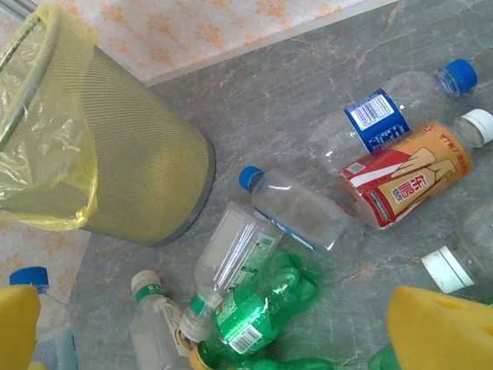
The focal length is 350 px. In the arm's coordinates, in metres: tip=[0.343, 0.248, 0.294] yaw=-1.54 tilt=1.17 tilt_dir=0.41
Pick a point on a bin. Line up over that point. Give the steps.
Bin: at (134, 166)
Going straight down, the gripper lands at: (445, 363)
Offset right in the image ≈ -0.238 m
Offset up in the image ≈ 0.214 m
Image right, in the arm's axes = (cos(yaw), sin(yaw)) = (cos(-1.54), sin(-1.54)) = (0.031, -1.000)
Image up, in the arm's axes = (-sin(yaw), cos(yaw)) = (1.000, 0.031)
Move = offset right × image right + offset up × image up = -0.238 × (0.031, -1.000) + 0.214 × (1.000, 0.031) = (0.207, 0.245) m
Goal = tip + move = (0.343, 0.248) + (0.207, 0.245) = (0.550, 0.493) m
Length of the move = √(0.207² + 0.245²) = 0.321 m
Lined up before the move (within 0.02 m)? 0.321 ≥ 0.02, so no
